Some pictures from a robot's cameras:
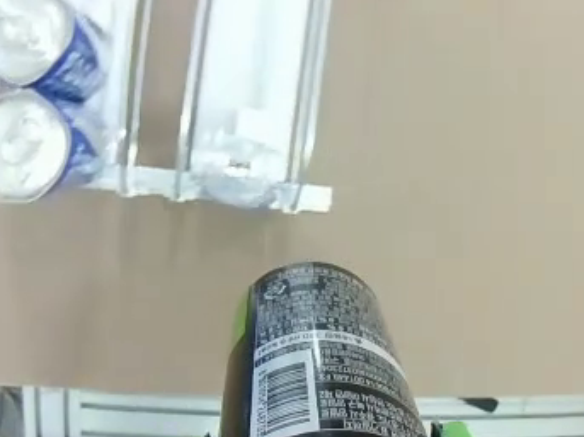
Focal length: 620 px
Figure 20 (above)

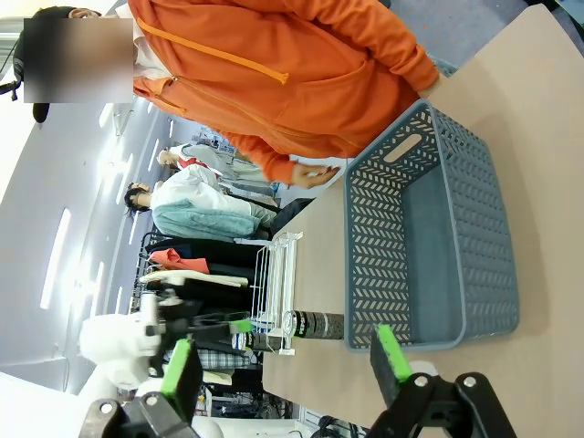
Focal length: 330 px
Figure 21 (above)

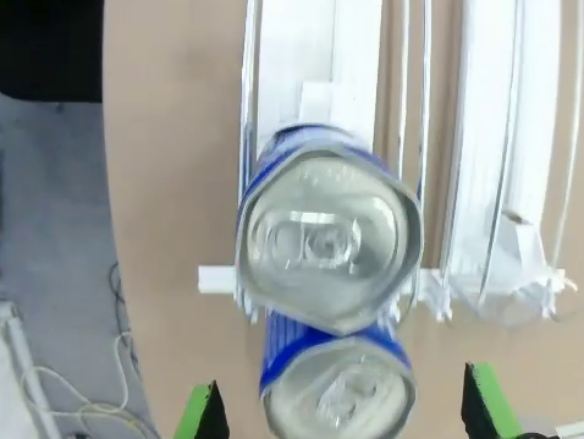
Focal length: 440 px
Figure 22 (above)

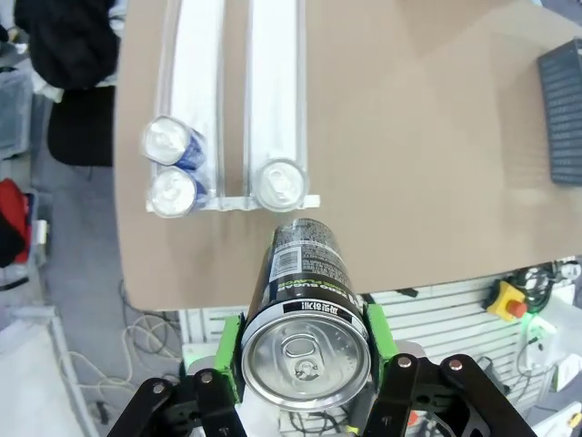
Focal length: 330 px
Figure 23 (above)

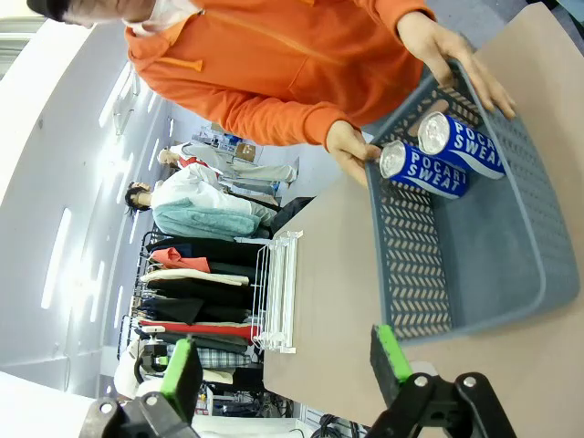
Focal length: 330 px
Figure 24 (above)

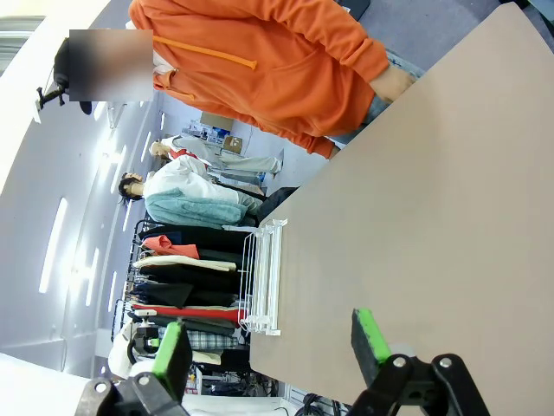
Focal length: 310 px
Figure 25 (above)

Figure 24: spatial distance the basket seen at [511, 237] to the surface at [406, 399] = 14.1 in.
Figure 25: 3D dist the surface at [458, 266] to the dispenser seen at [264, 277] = 32.7 in.
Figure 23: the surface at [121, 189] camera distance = 17.7 in.
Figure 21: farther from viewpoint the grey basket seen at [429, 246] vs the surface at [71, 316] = The surface at [71, 316].
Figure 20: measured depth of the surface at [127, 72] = 15.8 in.
